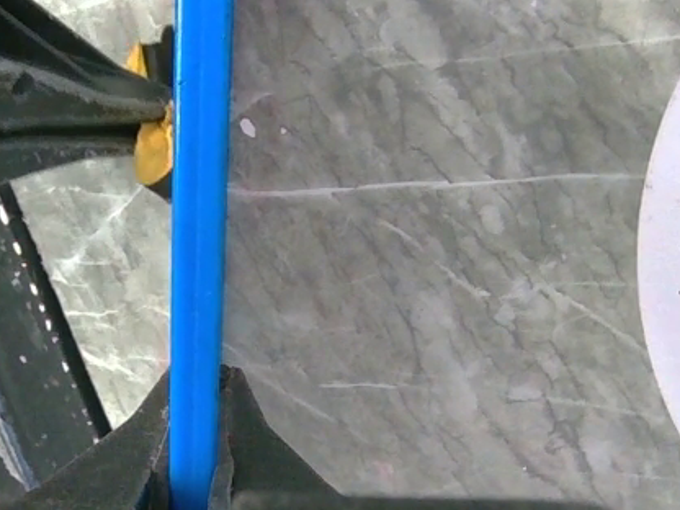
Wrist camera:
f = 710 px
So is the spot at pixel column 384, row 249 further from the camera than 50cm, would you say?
no
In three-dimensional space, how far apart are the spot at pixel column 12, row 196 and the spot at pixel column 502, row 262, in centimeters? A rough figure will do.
About 24cm, straight-line.
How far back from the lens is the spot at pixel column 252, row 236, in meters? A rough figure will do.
It's about 0.29m away.
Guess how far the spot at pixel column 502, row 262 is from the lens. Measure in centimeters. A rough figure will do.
Depth: 25cm.
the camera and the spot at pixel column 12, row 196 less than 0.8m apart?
yes
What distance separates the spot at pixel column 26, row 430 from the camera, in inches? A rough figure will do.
About 14in.
